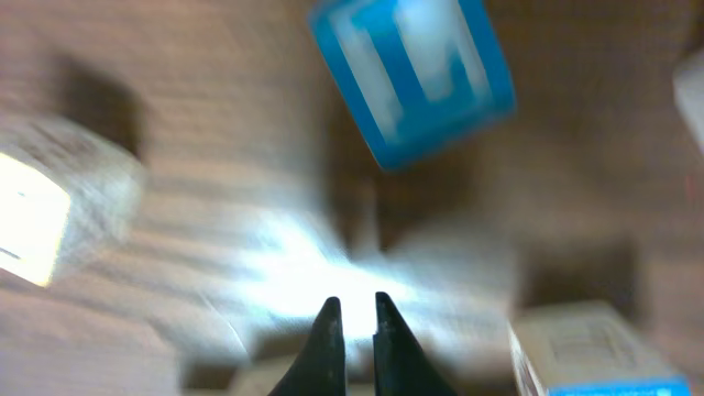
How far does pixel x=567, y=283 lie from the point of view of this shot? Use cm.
~10.8 cm
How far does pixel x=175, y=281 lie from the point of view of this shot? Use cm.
~12.2 cm
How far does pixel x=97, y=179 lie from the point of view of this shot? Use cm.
~9.4 cm
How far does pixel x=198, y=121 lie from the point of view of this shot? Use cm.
~10.7 cm
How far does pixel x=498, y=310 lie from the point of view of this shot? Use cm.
~11.3 cm
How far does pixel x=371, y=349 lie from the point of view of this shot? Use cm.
~12.1 cm
